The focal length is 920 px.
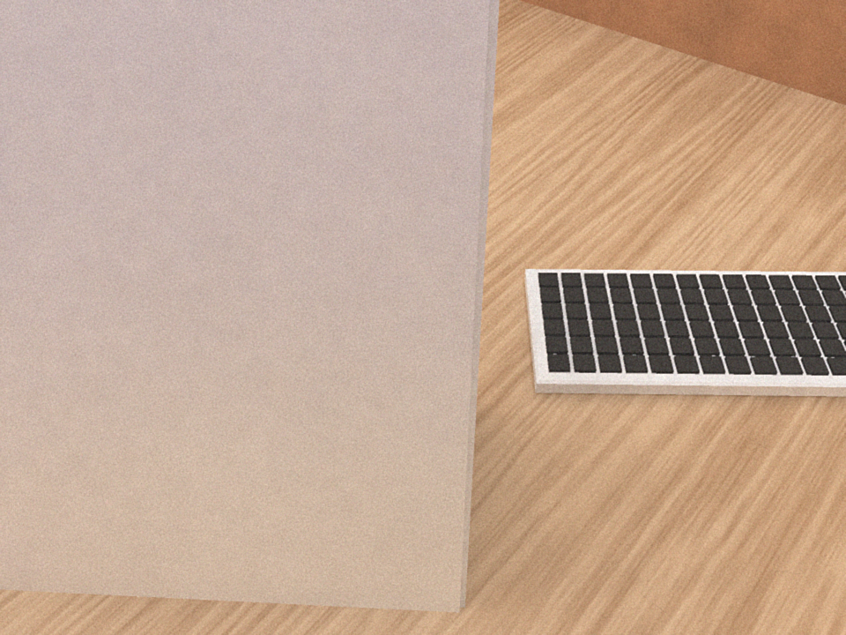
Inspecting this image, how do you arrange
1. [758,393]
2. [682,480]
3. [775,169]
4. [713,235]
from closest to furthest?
[682,480]
[758,393]
[713,235]
[775,169]

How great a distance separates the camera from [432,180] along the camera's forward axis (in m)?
0.343

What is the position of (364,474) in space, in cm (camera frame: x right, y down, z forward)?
(-3.0, 7.9, 46.8)

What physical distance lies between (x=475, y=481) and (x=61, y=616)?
273mm

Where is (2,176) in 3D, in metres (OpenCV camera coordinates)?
(-0.161, -0.054, 0.353)

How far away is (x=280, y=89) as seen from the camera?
12.61 inches

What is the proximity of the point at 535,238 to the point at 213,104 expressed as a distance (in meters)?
0.525

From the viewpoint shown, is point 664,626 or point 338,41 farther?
point 664,626

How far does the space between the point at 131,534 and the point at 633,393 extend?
14.39 inches

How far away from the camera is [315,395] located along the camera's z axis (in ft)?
1.407

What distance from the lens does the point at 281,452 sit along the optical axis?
460 millimetres

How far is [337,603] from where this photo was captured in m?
0.557

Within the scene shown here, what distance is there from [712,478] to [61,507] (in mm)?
415

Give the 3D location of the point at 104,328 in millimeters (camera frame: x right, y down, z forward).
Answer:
(-141, 5, 406)

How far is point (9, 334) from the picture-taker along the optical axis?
0.412 m

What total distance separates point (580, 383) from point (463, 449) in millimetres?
246

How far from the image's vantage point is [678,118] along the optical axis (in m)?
0.969

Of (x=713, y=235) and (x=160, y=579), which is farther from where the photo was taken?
(x=713, y=235)

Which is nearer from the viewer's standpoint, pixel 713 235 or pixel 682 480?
pixel 682 480

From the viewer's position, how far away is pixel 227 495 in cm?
48.7

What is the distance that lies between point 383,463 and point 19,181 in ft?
0.700

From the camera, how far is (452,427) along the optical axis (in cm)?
43.9

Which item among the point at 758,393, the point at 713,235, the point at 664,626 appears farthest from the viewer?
the point at 713,235
